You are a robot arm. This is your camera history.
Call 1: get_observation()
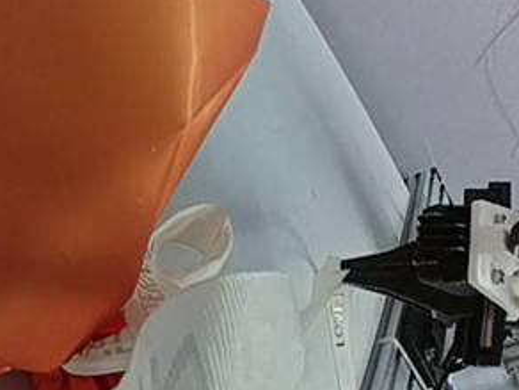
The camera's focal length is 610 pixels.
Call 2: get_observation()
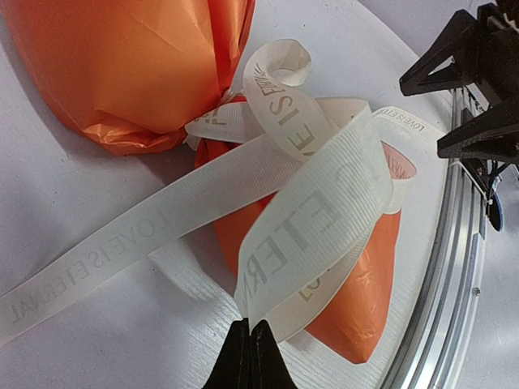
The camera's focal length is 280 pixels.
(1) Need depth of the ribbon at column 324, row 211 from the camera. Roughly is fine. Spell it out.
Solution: seven centimetres
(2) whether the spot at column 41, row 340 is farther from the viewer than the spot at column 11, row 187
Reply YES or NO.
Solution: NO
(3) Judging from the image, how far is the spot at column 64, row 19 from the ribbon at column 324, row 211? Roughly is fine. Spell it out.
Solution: fourteen centimetres
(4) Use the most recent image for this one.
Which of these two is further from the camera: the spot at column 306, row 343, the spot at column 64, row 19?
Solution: the spot at column 306, row 343
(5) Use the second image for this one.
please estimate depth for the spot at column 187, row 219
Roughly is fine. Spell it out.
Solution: thirteen centimetres
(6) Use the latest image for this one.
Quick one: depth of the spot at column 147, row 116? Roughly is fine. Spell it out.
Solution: twelve centimetres
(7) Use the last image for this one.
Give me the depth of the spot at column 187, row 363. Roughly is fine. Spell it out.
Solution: thirteen centimetres
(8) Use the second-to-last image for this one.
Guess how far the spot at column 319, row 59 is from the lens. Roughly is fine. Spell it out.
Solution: sixty-three centimetres
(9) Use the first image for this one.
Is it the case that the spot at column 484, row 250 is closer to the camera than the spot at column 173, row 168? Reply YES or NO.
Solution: NO
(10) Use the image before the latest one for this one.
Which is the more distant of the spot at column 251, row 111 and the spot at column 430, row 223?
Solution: the spot at column 251, row 111
